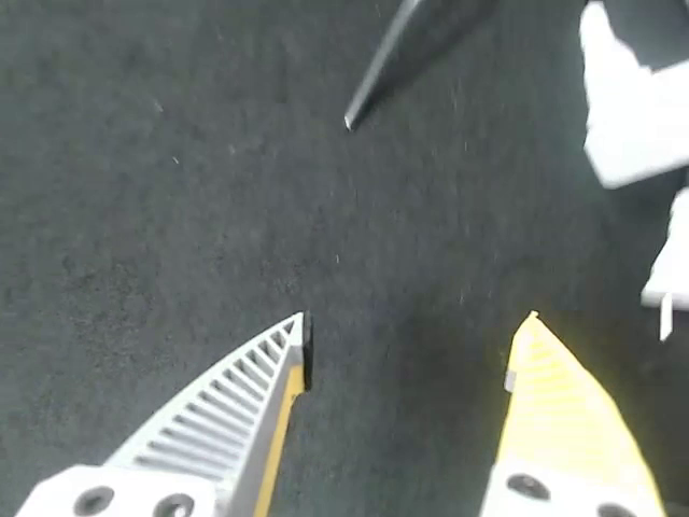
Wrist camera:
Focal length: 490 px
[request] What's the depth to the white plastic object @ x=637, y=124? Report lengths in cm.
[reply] about 15.6 cm
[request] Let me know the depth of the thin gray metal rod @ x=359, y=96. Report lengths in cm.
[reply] about 18.7 cm
